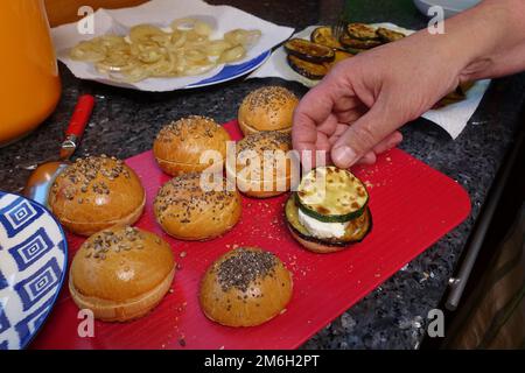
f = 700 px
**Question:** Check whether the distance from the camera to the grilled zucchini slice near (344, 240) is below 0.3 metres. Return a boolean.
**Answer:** False

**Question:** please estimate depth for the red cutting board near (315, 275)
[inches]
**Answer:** 19.7 inches.

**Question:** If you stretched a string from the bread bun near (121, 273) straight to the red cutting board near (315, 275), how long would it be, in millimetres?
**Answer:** 136 millimetres.

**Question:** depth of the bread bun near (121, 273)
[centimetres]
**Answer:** 46.4 centimetres.

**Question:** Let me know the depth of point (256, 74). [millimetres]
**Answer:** 709 millimetres.

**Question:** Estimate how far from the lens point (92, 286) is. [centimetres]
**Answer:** 46.4 centimetres.

